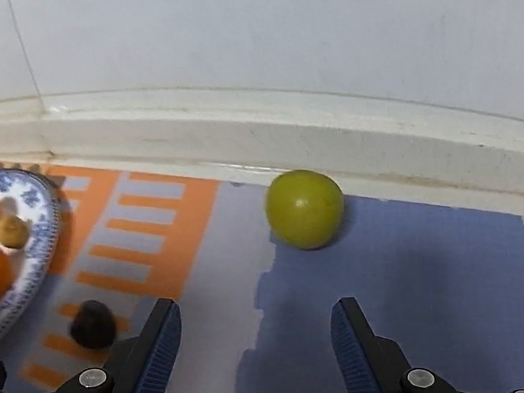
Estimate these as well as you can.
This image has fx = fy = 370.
The z-distance from the camera to the blue-patterned plate is 8.6 inches.
Measured across, the green fruit comes to 1.9 inches.
Between the green fruit and the loose dark plum, the one more in the foreground is the loose dark plum.
Straight-line distance, the loose dark plum near column 92, row 323 to the blue-patterned plate near column 42, row 268: 2.7 inches.
